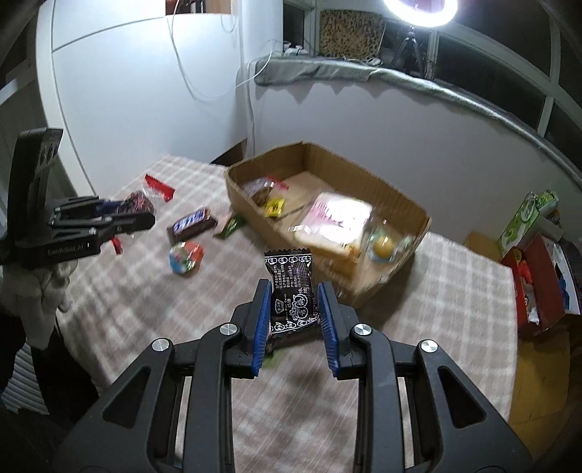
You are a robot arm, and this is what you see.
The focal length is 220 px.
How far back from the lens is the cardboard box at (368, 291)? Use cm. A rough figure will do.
19 centimeters
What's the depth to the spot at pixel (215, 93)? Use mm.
603 millimeters
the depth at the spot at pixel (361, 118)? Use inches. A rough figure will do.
24 inches
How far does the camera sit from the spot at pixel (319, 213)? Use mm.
274 millimeters
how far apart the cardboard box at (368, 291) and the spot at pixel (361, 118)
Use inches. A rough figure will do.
24 inches
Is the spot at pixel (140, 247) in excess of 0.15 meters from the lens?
yes
